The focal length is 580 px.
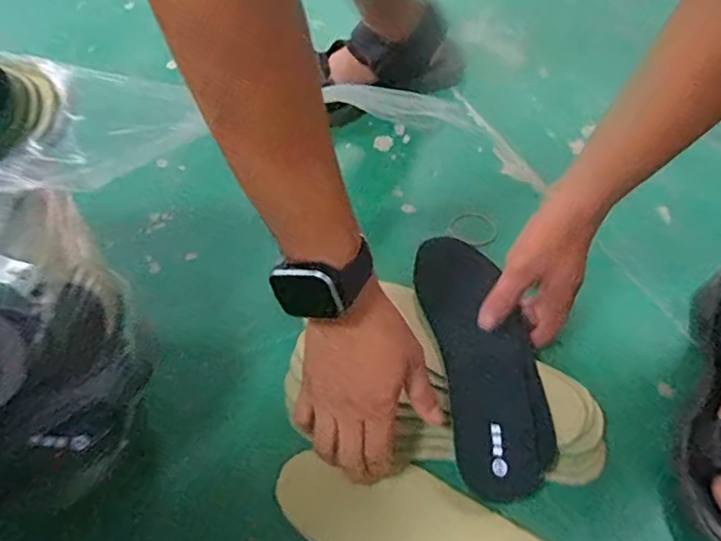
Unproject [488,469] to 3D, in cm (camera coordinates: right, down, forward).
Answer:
(9.5, 14.8, 42.7)

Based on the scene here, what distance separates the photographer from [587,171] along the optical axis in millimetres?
394

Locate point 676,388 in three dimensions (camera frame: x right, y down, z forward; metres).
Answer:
(0.273, 0.102, 0.495)

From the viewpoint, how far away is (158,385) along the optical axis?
53.2 centimetres

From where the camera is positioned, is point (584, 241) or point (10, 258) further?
point (584, 241)

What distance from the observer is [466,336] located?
0.482 m

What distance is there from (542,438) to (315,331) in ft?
0.622

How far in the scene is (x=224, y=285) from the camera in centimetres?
58.8

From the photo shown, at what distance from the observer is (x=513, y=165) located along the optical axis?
669 millimetres

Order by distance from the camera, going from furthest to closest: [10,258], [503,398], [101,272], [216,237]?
[216,237]
[503,398]
[101,272]
[10,258]

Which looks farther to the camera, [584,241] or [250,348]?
[250,348]

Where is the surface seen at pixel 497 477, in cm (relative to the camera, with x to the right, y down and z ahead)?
(10.1, 15.3, 42.3)

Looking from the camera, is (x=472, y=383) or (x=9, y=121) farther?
(x=472, y=383)

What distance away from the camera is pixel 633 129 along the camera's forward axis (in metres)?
0.364

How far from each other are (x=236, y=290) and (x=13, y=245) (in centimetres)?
24.9

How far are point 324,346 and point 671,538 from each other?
284mm

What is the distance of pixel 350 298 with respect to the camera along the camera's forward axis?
1.218ft

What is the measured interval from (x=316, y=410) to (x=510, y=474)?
0.151m

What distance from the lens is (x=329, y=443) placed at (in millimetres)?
421

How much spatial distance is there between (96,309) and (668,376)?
46.9 centimetres

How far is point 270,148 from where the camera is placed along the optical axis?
31.5cm

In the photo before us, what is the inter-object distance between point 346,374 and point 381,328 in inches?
1.71

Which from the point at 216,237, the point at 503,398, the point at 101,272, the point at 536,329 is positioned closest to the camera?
the point at 101,272
